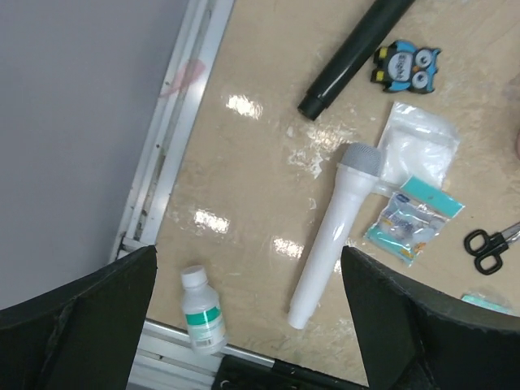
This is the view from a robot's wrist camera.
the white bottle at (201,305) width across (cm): 4
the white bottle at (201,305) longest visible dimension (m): 0.10
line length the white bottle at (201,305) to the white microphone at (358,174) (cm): 23
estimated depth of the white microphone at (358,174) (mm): 340
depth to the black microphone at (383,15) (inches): 13
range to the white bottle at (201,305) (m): 0.36
